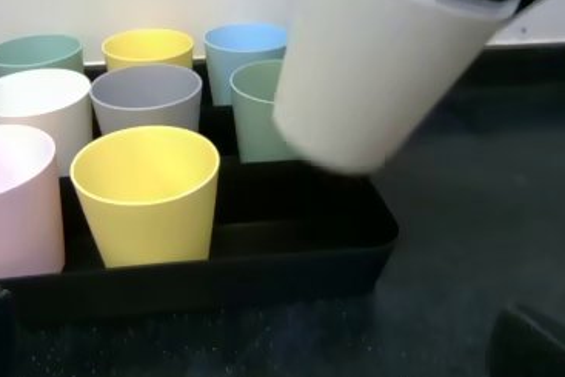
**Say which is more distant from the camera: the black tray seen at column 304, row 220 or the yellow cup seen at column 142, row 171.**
the black tray

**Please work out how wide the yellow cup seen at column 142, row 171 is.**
about 2.6 in

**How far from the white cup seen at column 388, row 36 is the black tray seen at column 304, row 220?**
about 7.9 in

